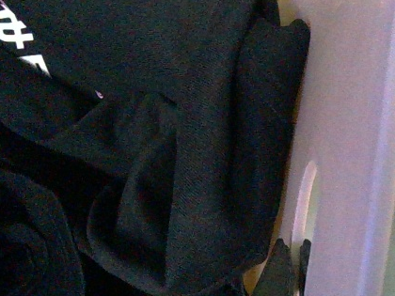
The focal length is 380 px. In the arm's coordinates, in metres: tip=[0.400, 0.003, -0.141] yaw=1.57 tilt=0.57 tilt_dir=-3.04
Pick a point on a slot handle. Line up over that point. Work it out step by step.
Slot handle: at (304, 200)
Going straight down, the gripper lands at: (280, 238)
Offset right in the picture ≈ 0.005 m
Offset up in the picture ≈ 0.013 m
Picture right, in the arm's axes = (cos(yaw), sin(yaw)) = (cos(1.57), sin(1.57)) = (0.001, 1.000)
Picture up, in the arm's axes = (-sin(yaw), cos(yaw)) = (-1.000, 0.001)
Move = offset right * picture right + offset up * picture up = 0.005 * (0.001, 1.000) + 0.013 * (-1.000, 0.001) = (-0.013, 0.005) m
Target = tip + move = (0.400, 0.003) + (-0.013, 0.005) = (0.387, 0.008) m
Distance to move = sqrt((-0.013)^2 + 0.005^2) = 0.014 m
Already lined up (within 0.02 m)? 0.014 < 0.02, so yes
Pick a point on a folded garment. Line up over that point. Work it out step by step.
Folded garment: at (93, 124)
Going straight down, the gripper lands at: (280, 238)
Offset right in the picture ≈ -0.106 m
Offset up in the picture ≈ 0.049 m
Picture right, in the arm's axes = (cos(yaw), sin(yaw)) = (cos(1.57), sin(1.57)) = (0.001, 1.000)
Picture up, in the arm's axes = (-sin(yaw), cos(yaw)) = (-1.000, 0.001)
Move = offset right * picture right + offset up * picture up = -0.106 * (0.001, 1.000) + 0.049 * (-1.000, 0.001) = (-0.049, -0.106) m
Target = tip + move = (0.400, 0.003) + (-0.049, -0.106) = (0.351, -0.103) m
Distance to move = sqrt((-0.049)^2 + (-0.106)^2) = 0.117 m
Already lined up (within 0.02 m)? 0.117 >= 0.02, so no
